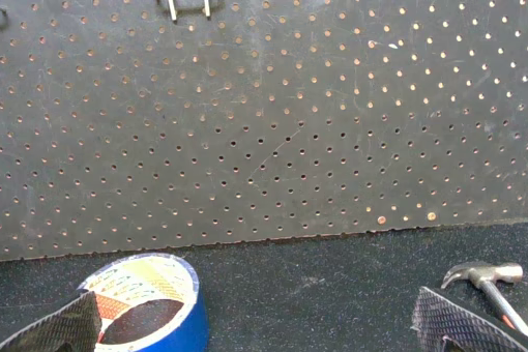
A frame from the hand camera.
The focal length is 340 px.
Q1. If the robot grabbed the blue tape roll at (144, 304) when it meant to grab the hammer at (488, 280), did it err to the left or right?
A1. Left

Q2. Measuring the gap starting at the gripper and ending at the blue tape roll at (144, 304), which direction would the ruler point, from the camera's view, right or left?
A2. Left

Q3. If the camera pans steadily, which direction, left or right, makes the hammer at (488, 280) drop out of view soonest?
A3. Left

